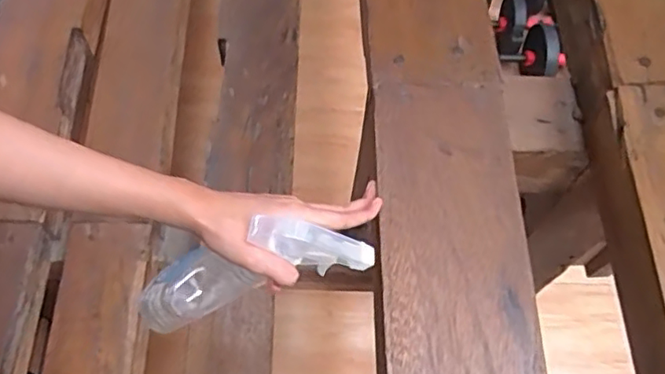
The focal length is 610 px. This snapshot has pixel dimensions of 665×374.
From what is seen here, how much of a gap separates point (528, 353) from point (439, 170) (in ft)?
0.517

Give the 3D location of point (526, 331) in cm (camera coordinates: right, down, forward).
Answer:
(14.1, 10.6, 44.2)

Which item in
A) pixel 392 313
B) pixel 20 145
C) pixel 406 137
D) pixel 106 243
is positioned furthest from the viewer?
pixel 106 243

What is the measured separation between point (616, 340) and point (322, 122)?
92.2 cm

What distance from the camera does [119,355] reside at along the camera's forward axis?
0.756 m

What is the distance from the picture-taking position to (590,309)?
1.441 meters

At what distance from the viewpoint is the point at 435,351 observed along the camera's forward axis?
43.3 cm

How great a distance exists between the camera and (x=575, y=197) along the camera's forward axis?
68.8cm

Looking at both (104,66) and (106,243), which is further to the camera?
(104,66)

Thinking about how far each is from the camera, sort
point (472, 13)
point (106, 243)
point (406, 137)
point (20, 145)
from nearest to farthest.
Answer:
1. point (20, 145)
2. point (406, 137)
3. point (472, 13)
4. point (106, 243)

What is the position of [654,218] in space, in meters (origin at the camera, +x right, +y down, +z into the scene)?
(0.252, 0.024, 0.475)

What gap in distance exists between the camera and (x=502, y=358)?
43.1cm

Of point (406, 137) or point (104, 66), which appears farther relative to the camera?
point (104, 66)

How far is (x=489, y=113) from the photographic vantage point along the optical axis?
0.518m

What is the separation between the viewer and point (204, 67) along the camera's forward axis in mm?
1684

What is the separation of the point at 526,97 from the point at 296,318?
971 mm

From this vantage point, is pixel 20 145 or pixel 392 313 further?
pixel 392 313

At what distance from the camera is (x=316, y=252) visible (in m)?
0.426

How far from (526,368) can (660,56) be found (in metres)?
0.307

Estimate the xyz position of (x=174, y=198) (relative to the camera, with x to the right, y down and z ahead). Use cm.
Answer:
(-11.2, 0.8, 43.2)

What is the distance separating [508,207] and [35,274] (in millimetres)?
644

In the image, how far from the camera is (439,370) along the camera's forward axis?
0.427 m

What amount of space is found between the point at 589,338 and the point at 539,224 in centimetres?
84.5
